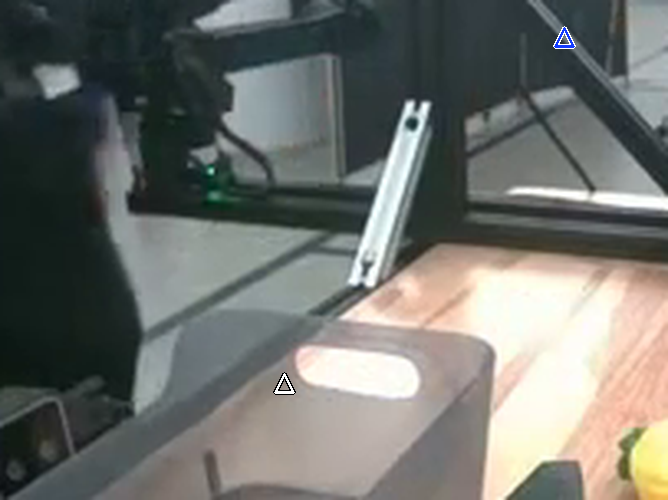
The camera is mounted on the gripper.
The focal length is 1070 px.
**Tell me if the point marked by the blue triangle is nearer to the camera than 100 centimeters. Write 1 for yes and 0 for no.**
1

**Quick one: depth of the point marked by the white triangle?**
~47.2 centimeters

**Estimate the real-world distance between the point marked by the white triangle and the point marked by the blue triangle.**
~38.6 centimeters

